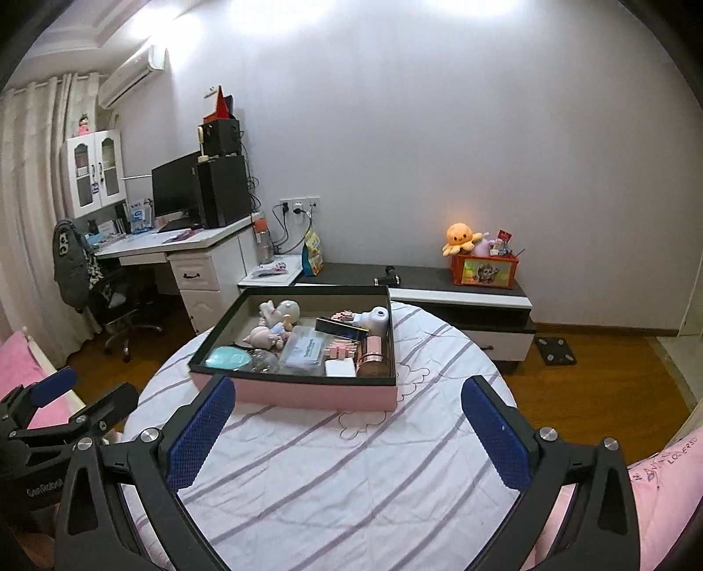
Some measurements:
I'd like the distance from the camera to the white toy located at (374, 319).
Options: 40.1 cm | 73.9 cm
40.1 cm
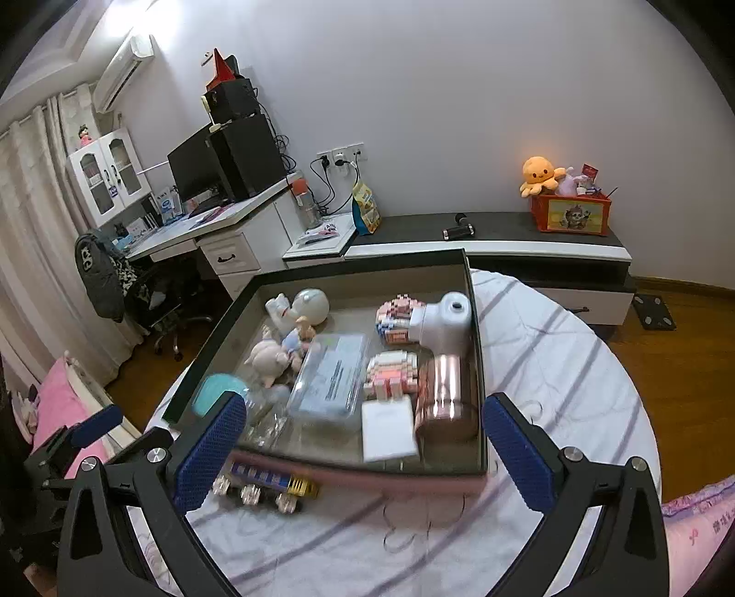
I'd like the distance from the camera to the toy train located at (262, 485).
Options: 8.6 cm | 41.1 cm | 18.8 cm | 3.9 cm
18.8 cm
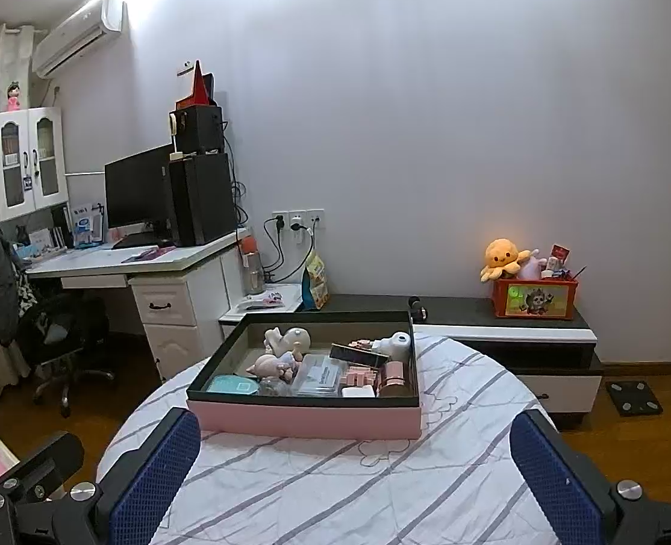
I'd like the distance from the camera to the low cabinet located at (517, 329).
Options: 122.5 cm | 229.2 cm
122.5 cm
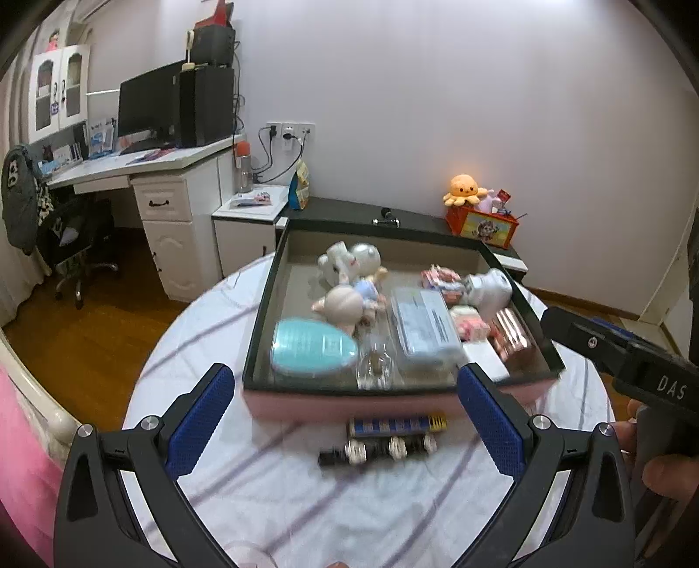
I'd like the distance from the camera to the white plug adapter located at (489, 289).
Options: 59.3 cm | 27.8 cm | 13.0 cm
27.8 cm
